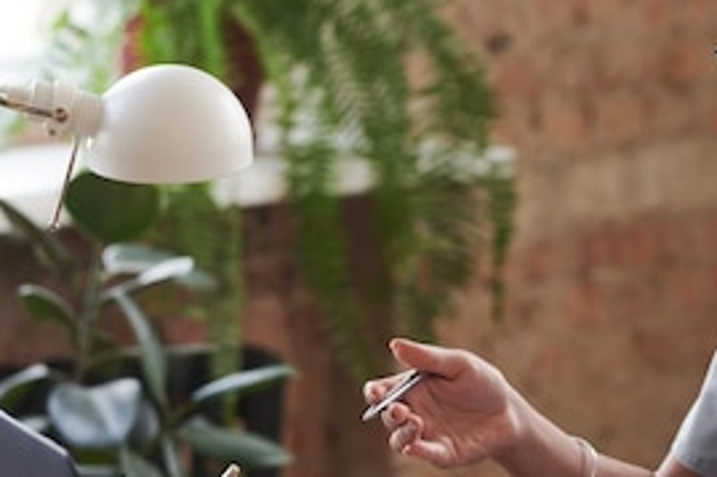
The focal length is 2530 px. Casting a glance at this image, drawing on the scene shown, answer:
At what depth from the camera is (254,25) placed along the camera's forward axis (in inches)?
127

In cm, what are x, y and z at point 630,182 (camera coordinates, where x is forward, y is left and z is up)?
(408, -44, 9)

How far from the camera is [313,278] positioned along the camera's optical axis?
3351mm

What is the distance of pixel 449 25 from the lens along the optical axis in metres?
3.32

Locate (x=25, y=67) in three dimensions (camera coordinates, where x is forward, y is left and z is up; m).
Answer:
(3.39, 0.44, 0.23)

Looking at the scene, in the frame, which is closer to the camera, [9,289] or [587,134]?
[9,289]

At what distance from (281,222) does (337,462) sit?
0.37 meters

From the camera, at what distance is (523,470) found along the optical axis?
7.53 feet

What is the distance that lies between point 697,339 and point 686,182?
267 mm

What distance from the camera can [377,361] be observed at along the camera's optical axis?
11.2 feet

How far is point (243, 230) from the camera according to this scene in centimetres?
351

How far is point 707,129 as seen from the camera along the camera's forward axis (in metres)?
4.25

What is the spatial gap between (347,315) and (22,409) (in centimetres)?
51

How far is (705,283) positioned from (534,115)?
1.81ft

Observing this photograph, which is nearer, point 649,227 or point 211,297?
point 211,297

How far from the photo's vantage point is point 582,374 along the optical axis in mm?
4010

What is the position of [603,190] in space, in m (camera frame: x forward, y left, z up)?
(4.02, -0.39, 0.08)

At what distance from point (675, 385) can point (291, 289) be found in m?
0.90

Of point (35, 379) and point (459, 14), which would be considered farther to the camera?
point (459, 14)

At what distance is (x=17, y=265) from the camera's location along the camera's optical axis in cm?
328

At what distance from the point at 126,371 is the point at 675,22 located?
137cm
